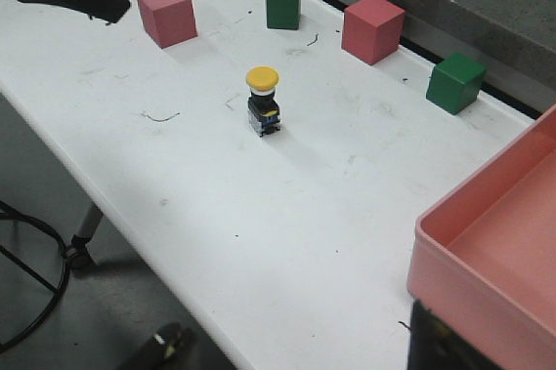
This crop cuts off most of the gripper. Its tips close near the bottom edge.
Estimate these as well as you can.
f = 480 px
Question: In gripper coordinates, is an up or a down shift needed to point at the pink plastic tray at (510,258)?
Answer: Down.

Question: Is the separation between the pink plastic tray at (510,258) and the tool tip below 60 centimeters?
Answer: Yes.

